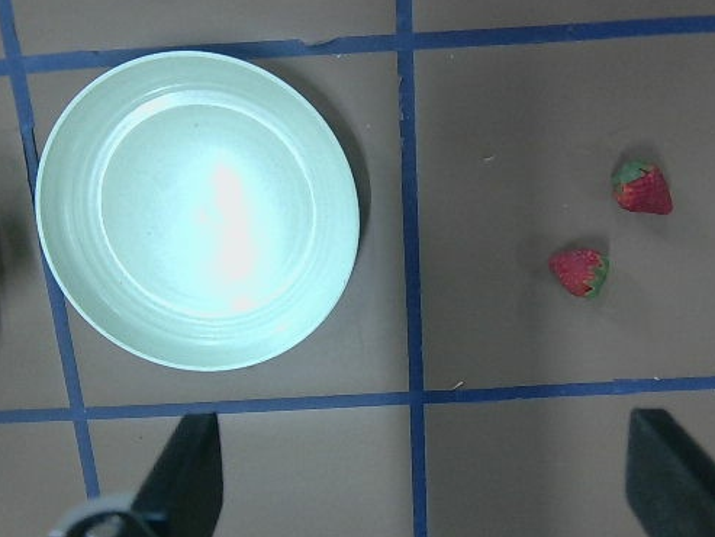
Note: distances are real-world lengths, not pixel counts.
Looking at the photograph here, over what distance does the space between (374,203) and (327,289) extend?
63 millimetres

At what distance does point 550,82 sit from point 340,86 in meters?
0.13

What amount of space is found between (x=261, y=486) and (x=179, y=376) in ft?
0.34

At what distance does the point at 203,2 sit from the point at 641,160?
0.29m

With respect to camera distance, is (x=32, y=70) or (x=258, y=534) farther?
(x=258, y=534)

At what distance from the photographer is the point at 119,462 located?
0.50 meters

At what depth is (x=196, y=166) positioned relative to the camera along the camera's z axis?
1.402 feet

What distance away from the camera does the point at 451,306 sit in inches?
17.96

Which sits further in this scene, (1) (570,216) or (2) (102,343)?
(2) (102,343)

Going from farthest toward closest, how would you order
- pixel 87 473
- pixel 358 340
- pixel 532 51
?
pixel 87 473
pixel 358 340
pixel 532 51

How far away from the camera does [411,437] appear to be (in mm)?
485

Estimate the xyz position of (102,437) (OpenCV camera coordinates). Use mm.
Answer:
(-182, 121, 490)

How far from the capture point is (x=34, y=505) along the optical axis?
508 millimetres

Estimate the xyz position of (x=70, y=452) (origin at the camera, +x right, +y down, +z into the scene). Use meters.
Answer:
(-0.206, 0.132, 0.494)

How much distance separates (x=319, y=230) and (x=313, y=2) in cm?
13.7

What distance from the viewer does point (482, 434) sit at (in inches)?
19.02

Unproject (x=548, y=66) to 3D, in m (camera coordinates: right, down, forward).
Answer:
(0.117, -0.124, 0.410)

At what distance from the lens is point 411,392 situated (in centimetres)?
47.5

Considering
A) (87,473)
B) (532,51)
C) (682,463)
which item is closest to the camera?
(682,463)

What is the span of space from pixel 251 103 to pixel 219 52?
3.8 centimetres

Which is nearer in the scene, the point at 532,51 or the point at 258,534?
the point at 532,51

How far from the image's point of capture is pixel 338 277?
0.43m

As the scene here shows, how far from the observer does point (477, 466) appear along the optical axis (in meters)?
0.49
